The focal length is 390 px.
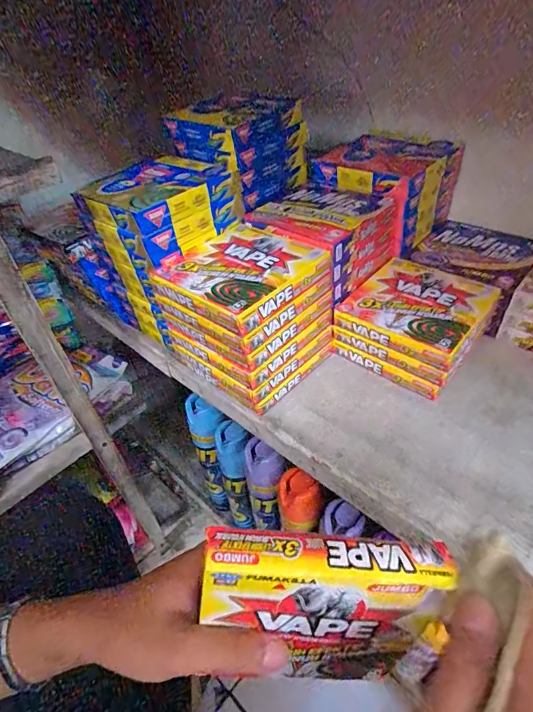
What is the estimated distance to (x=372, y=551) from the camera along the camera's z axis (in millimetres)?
208

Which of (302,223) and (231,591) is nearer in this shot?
(231,591)

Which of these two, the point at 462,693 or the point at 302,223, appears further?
the point at 302,223

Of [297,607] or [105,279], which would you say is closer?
[297,607]

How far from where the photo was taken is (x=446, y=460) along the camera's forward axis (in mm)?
366

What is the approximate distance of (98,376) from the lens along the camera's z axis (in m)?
0.593

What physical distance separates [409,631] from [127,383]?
477 millimetres

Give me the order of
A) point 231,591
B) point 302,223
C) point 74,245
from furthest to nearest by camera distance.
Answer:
point 74,245 > point 302,223 > point 231,591

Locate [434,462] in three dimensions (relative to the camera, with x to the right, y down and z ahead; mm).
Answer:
(157, 100, 366)

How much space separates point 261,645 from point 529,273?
46.6 centimetres

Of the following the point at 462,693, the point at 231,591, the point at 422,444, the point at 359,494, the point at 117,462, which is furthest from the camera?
the point at 117,462

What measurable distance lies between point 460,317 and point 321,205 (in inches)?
7.94

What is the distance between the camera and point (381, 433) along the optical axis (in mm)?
396

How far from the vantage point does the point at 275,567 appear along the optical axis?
0.197 m

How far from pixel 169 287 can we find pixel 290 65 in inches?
12.66

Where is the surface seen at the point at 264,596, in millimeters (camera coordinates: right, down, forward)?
(-1, 127, 208)

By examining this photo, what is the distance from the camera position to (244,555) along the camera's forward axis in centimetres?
19.8

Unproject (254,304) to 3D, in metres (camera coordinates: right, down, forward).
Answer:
(-0.010, -0.044, 0.339)

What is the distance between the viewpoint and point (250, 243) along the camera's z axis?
0.424 m

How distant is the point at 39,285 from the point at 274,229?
0.383 meters

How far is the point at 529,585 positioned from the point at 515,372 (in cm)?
30.5

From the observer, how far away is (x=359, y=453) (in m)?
0.381

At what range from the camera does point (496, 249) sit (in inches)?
19.97
